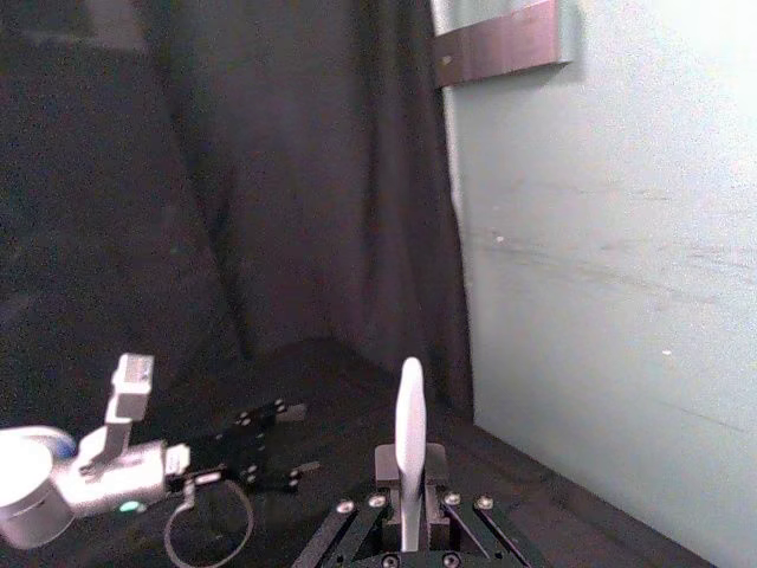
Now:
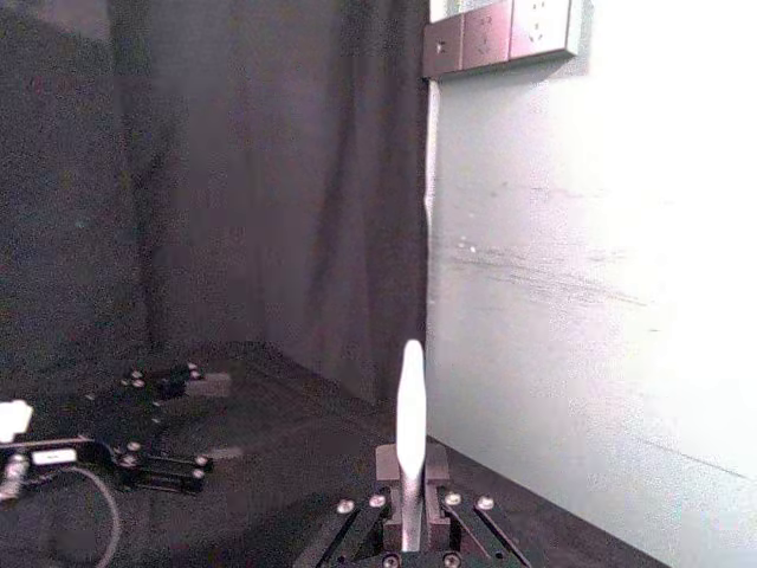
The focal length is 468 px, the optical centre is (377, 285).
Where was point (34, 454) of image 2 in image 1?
[197, 478]
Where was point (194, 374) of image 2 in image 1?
[280, 408]
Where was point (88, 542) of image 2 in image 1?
[232, 520]
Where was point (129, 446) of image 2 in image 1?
[249, 469]
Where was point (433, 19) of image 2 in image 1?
[437, 33]
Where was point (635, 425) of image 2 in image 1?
[652, 389]
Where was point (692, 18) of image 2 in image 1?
[670, 26]
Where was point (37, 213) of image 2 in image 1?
[144, 273]
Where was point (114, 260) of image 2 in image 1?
[205, 296]
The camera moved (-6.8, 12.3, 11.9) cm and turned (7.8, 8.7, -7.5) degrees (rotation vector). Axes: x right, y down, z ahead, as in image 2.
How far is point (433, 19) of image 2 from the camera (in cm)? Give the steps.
In image 1: (437, 33)
Lens distortion: small
With the camera's turn undone = (437, 33) rotated by (-7.8, -8.7, 7.5) degrees = (390, 117)
Parallax in y = 117 - 19 = 98 px
Pixels from centre = 117 - 285 = -168 px
Depth = (focal length * move down - pixels from centre * move ahead) / parallax = (468 * 12.3 - (-168) * 11.9) / 98 = (5756.4 - (-1999.2)) / 98 = 7755.6 / 98 = 79.1 cm
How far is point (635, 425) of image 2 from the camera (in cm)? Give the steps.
In image 1: (652, 389)
Lens distortion: small
With the camera's turn undone = (652, 389) rotated by (-7.8, -8.7, 7.5) degrees = (554, 478)
Parallax in x = 554 - 635 = -81 px
Pixels from centre = 554 - 377 = 177 px
Depth = (focal length * move right - pixels from centre * move ahead) / parallax = (468 * (-6.8) - 177 * 11.9) / (-81) = (-3182.4 - 2106.3) / (-81) = -5288.7 / (-81) = 65.3 cm
